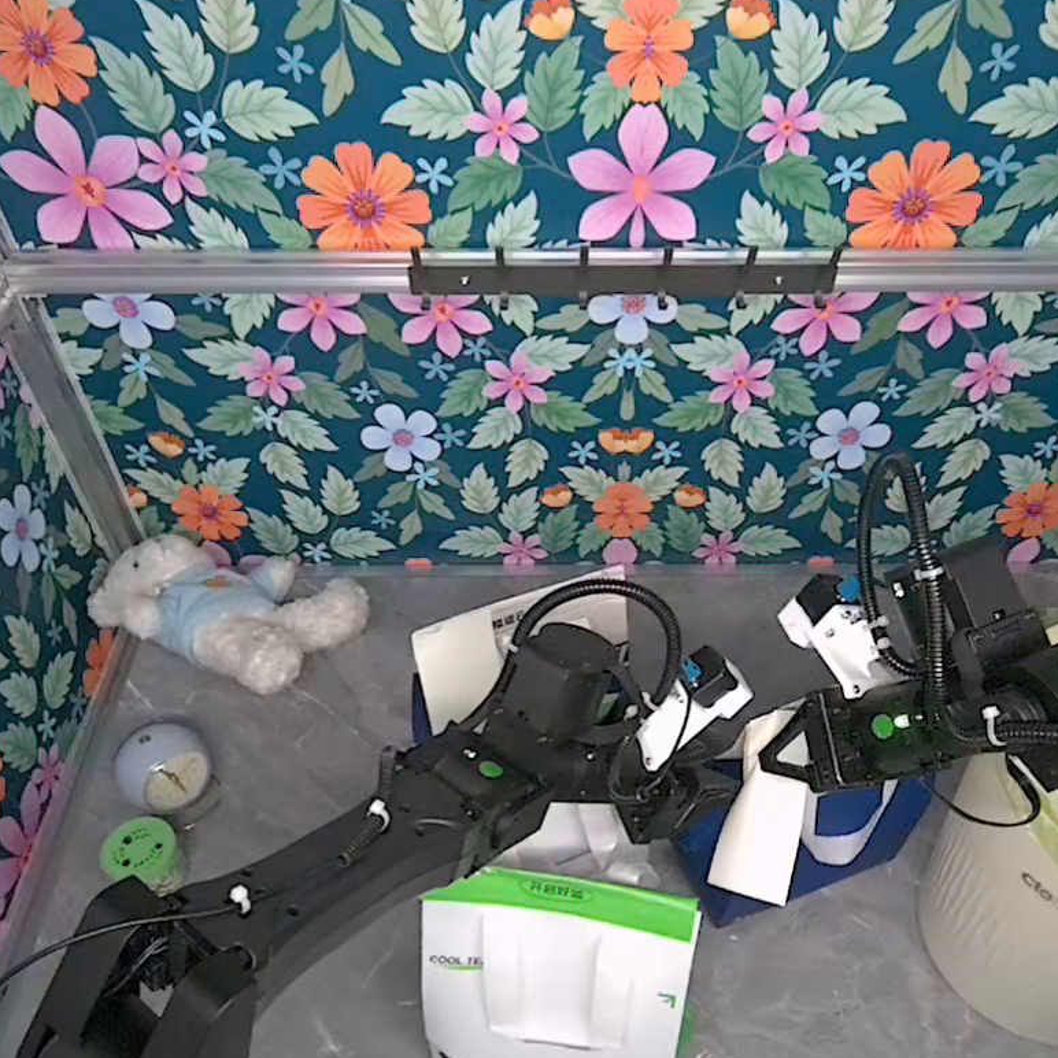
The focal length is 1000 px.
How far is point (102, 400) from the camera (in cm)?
107.7
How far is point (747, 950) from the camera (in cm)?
92.5
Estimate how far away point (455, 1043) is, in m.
0.792
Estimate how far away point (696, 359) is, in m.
1.046
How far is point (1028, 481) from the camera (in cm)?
116.6
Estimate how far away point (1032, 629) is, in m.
0.580
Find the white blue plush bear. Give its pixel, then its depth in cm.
(243, 624), 104.1 cm
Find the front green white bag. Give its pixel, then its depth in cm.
(561, 966), 72.4 cm
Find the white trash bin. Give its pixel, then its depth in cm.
(1010, 906), 71.0 cm
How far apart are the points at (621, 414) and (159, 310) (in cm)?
48.0
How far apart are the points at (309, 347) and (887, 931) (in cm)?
81.1
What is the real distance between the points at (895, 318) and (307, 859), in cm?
81.0
